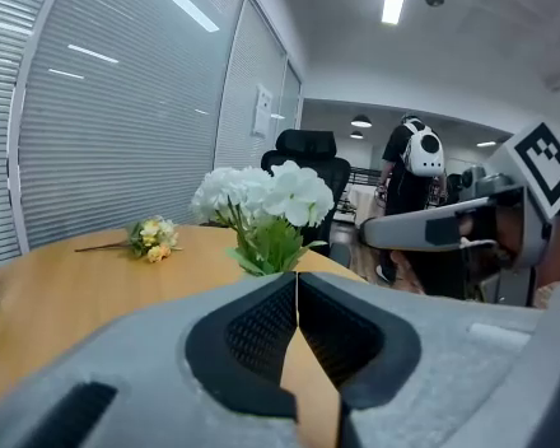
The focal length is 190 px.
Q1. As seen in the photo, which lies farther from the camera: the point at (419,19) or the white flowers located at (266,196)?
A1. Looks like the point at (419,19).

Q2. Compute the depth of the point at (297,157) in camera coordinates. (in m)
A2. Roughly 1.034m.

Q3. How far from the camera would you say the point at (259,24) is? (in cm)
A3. It's roughly 112.3cm from the lens.

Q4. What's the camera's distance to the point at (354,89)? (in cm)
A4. I'd say 250.6cm.

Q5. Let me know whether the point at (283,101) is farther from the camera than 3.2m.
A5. no

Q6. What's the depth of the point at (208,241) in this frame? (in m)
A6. That's 0.684m.

